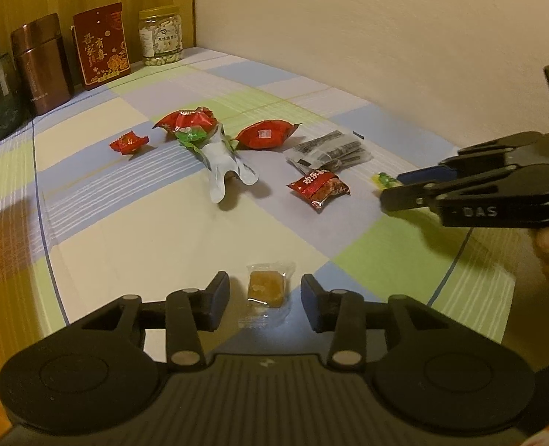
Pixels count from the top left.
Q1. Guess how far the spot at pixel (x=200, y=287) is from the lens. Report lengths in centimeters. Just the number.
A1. 17.1

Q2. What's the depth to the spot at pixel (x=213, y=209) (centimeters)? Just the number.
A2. 21.9

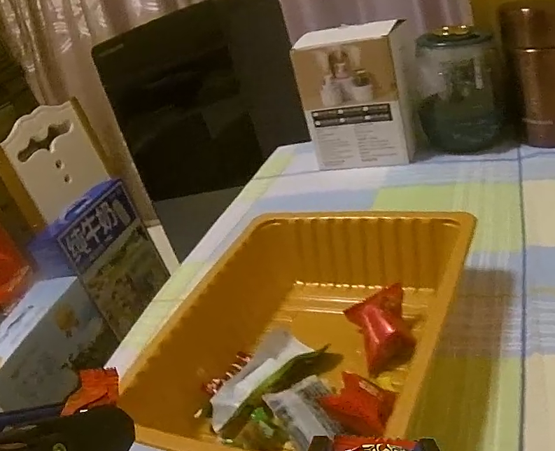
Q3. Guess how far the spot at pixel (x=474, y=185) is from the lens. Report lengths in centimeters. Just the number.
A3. 59.7

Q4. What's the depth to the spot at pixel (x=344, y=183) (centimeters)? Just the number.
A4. 69.5

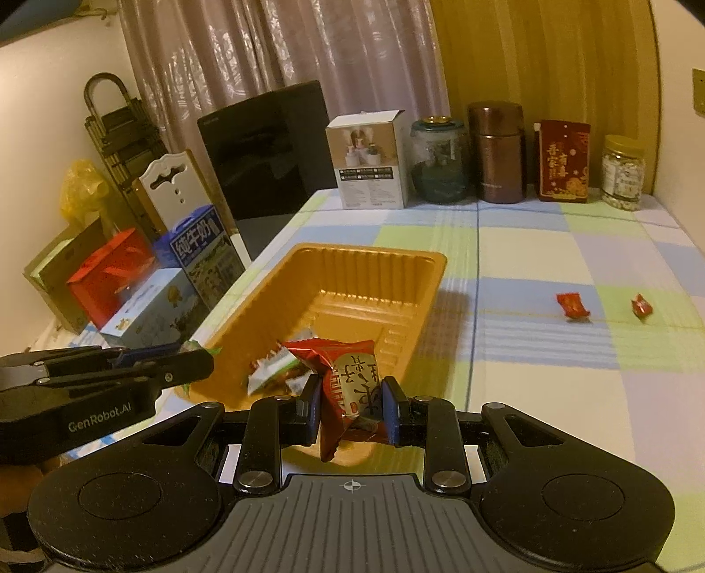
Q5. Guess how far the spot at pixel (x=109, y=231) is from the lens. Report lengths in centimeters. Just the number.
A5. 149.8

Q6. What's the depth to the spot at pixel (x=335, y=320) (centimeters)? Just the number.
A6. 42.4

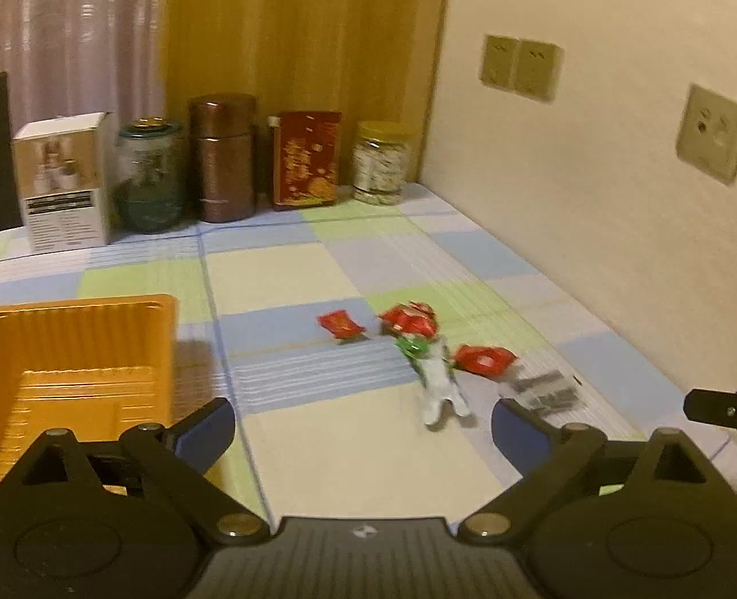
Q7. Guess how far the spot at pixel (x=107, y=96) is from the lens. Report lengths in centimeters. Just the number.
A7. 113.0

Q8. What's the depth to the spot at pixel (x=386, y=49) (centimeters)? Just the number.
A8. 69.4

